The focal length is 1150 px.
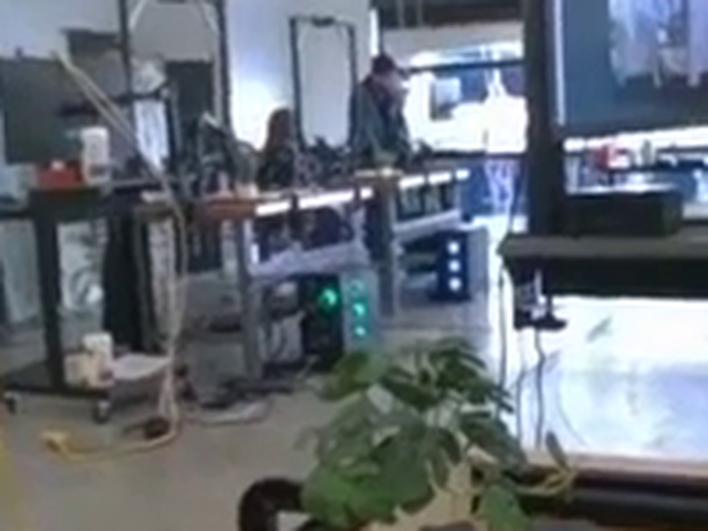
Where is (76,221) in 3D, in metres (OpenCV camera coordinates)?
(-1.181, -0.182, 4.945)

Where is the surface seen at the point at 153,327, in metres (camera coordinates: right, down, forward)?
(-0.856, 0.272, 4.948)

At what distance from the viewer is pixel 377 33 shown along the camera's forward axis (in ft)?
18.659

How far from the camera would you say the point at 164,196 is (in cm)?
481.6

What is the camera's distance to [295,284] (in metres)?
5.074

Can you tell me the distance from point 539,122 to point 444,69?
4.173 m

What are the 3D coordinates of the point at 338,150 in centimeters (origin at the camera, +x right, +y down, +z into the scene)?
(-7.2, -53.0, 542.5)

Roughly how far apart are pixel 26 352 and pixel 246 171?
1346 mm

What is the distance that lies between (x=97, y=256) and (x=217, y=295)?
0.589 meters

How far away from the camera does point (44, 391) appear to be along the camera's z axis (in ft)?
16.262

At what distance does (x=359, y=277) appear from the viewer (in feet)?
16.845

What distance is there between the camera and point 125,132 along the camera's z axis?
193.29 inches

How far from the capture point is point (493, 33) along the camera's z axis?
218.22 inches

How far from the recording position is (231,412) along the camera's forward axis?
4618 millimetres

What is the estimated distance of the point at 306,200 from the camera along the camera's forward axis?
5054 mm

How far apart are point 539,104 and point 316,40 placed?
4.511m
